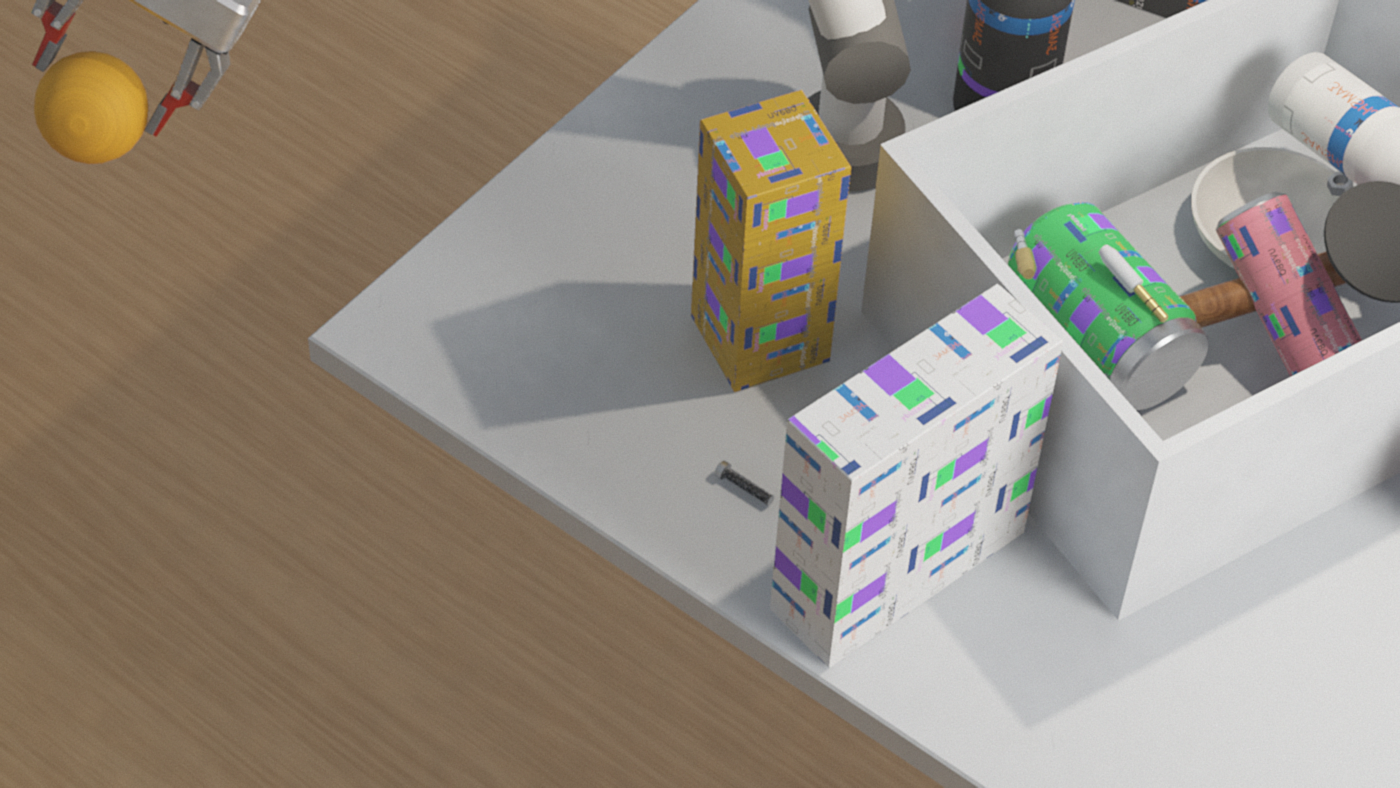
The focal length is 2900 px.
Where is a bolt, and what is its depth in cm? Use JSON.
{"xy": [742, 482], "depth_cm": 191.9}
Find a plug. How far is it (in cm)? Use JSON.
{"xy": [1130, 279], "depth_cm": 192.4}
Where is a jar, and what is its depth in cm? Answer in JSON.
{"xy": [1109, 308], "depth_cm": 193.4}
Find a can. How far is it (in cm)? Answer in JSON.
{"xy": [1287, 282], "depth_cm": 193.7}
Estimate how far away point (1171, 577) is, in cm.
186.9
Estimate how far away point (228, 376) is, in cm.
309.5
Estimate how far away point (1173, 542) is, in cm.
183.2
